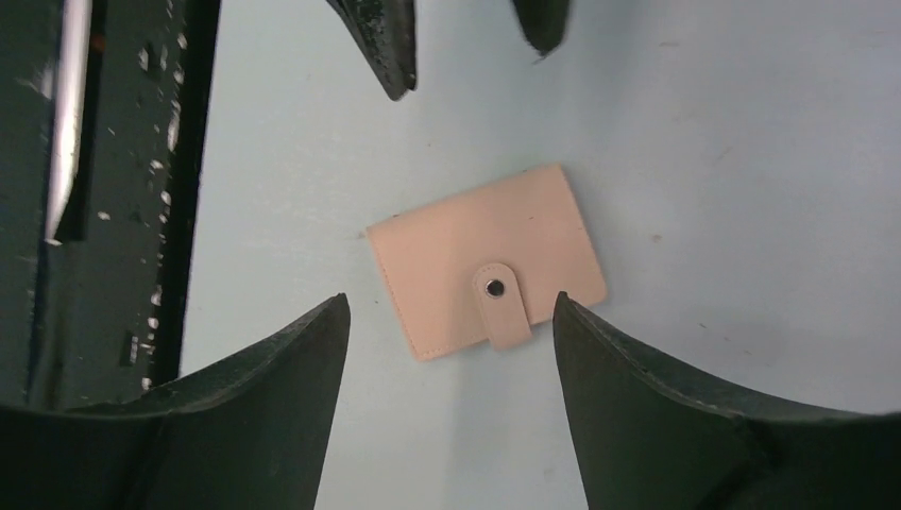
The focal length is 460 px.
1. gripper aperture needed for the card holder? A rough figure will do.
Probably around 10 cm.
